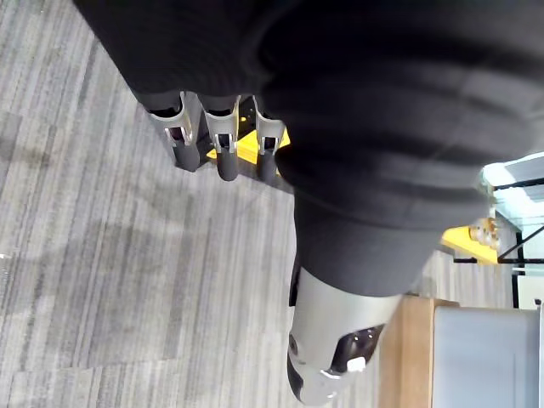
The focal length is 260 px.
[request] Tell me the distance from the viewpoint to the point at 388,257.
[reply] approximately 0.071 m
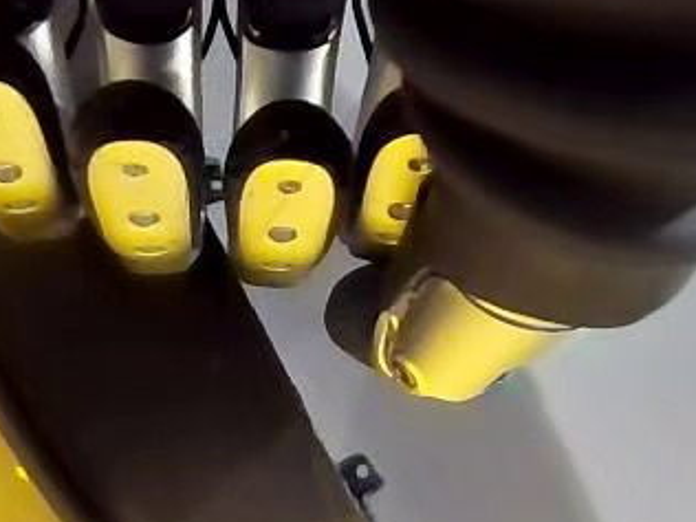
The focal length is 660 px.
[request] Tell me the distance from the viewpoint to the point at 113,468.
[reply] approximately 0.115 m
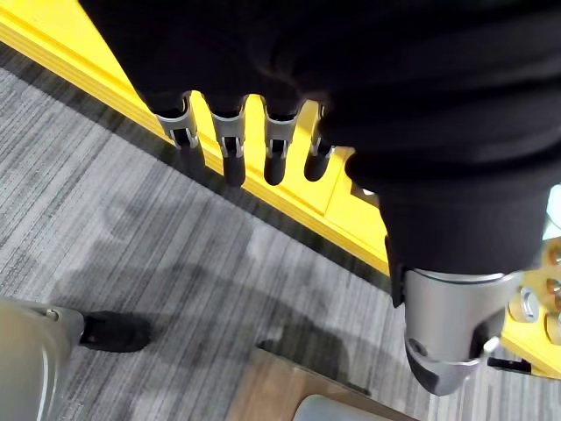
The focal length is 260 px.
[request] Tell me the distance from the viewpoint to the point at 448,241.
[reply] approximately 0.068 m
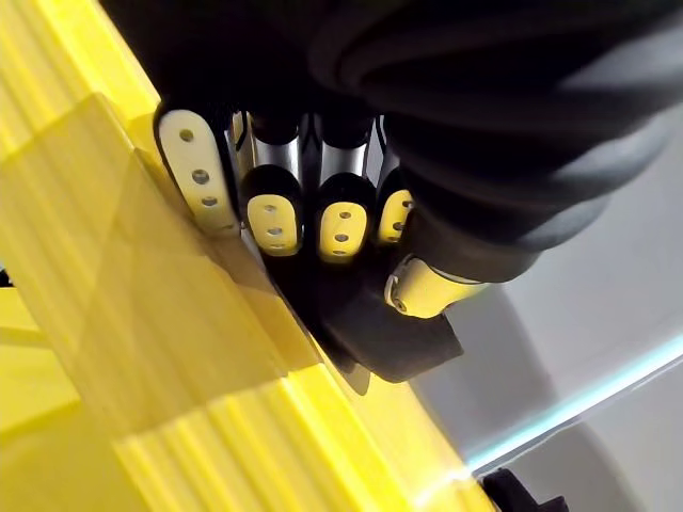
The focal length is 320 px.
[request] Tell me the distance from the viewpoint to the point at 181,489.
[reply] approximately 0.086 m
